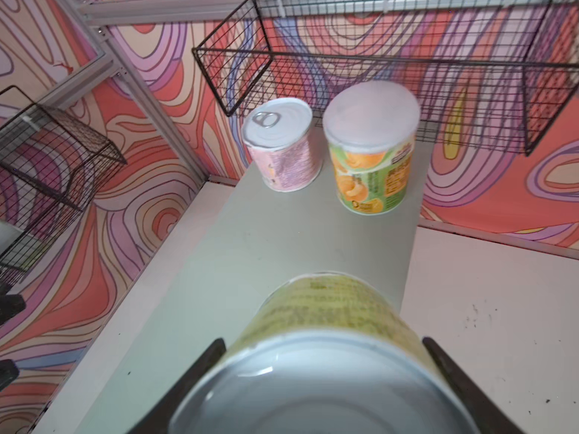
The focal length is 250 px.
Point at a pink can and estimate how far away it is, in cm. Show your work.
Location: (282, 145)
Opposite edges: (250, 152), (313, 138)
Size in the image = √((313 - 250)² + (152 - 138)²) = 65 px
Physical size ≈ 6.3 cm
Depth = focal length × physical size / size in the image = 250 × 6.3 / 65 = 24.2 cm
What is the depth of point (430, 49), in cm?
37.6
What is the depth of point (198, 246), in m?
0.266
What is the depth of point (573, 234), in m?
0.524
